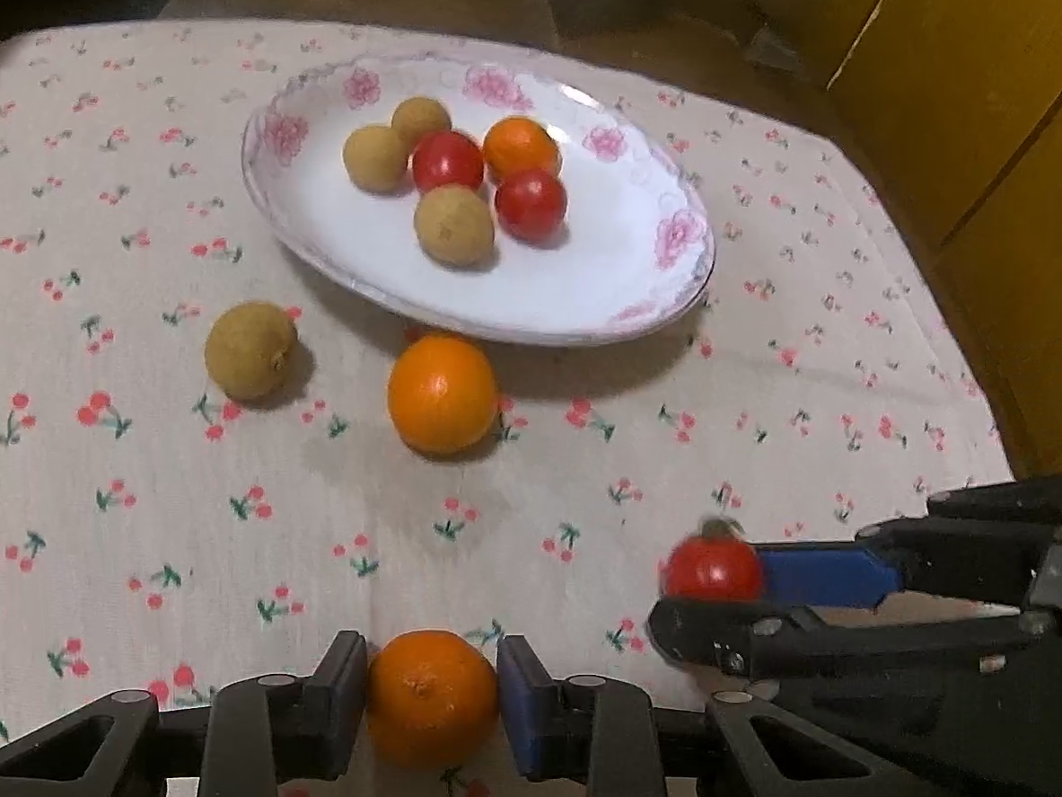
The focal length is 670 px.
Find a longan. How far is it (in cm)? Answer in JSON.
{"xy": [250, 350], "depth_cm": 18.9}
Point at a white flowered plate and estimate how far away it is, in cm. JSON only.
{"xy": [601, 286], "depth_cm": 25.3}
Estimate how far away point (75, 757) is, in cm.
8.3
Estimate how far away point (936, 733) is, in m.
0.078
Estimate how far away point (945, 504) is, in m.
0.155
